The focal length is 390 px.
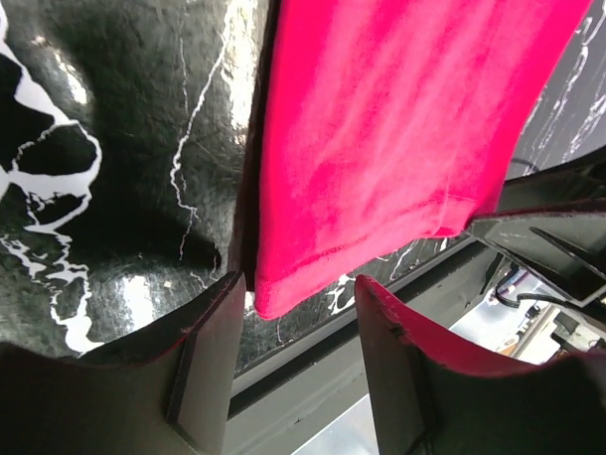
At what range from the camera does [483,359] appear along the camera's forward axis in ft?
0.220

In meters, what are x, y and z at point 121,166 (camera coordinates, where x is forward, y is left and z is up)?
(0.103, 0.049, 0.016)

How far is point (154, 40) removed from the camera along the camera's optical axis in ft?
0.300

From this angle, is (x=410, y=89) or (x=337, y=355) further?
(x=337, y=355)

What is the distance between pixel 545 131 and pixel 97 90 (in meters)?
0.329

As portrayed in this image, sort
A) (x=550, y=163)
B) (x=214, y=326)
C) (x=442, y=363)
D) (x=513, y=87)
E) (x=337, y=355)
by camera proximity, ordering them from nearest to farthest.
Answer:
1. (x=442, y=363)
2. (x=214, y=326)
3. (x=513, y=87)
4. (x=337, y=355)
5. (x=550, y=163)

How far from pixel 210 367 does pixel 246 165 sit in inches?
2.62

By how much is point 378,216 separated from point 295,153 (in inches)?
2.62

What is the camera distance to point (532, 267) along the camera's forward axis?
236 mm

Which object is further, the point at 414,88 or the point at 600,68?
the point at 600,68

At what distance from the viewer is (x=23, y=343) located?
0.113m

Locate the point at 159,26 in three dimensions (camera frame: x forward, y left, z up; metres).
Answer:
(0.090, 0.034, 0.047)

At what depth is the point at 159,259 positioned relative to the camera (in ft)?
0.422

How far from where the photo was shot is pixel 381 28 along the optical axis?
0.419ft

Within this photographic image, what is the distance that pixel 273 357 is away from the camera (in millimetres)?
223

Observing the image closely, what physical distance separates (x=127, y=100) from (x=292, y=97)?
4.8 centimetres

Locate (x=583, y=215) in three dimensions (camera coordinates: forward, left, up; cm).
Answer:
(20.9, -15.4, 0.7)

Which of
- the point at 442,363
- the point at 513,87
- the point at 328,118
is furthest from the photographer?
the point at 513,87

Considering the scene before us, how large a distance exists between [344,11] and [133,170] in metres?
0.077

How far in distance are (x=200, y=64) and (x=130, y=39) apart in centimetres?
1.8

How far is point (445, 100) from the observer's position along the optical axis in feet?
0.574

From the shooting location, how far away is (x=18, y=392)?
3.6cm
